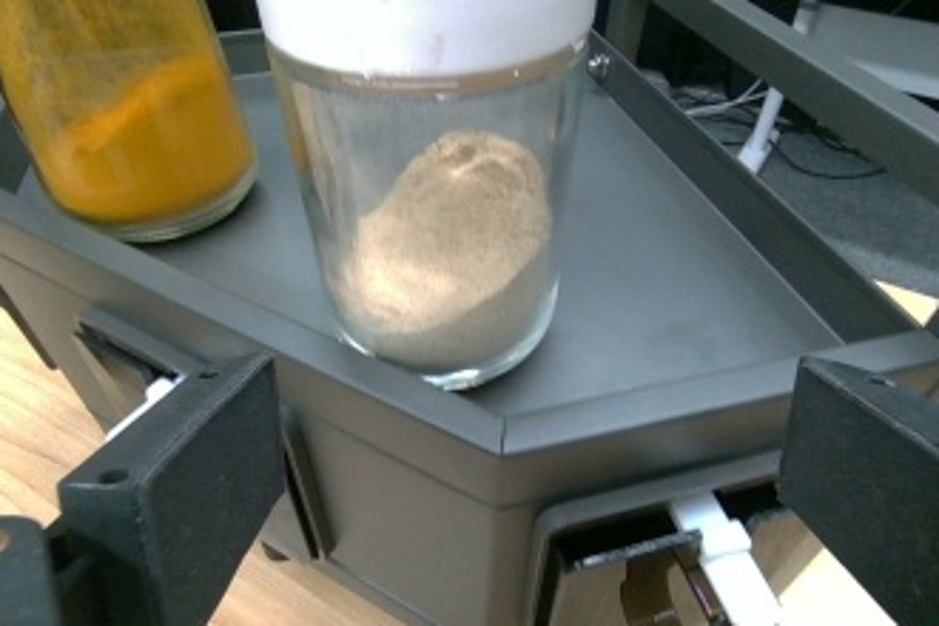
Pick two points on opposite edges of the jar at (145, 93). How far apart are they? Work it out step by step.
Actual size: about 5.8 cm
Endpoints: (22, 135), (224, 67)
Apparent size = sqrt((224 - 22)^2 + (135 - 67)^2) = 213 px
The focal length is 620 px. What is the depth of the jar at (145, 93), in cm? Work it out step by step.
Distance = focal length * actual size / apparent size = 620 * 5.8 / 213 = 16.9 cm
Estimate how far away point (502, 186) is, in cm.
11.1
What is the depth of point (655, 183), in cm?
22.4
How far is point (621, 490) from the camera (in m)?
0.132
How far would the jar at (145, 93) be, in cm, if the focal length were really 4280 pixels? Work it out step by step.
Distance = focal length * actual size / apparent size = 4280 * 5.8 / 213 = 116.5 cm
